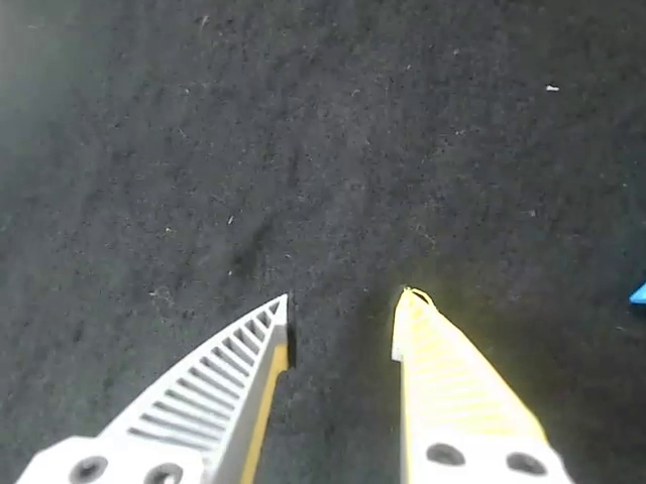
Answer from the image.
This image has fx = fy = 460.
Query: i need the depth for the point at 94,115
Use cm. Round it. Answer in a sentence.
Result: The point at 94,115 sits about 18 cm away.
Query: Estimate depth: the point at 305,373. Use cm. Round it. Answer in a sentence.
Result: Its depth is about 14 cm.
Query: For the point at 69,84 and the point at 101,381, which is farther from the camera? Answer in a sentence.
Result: My answer is the point at 69,84.
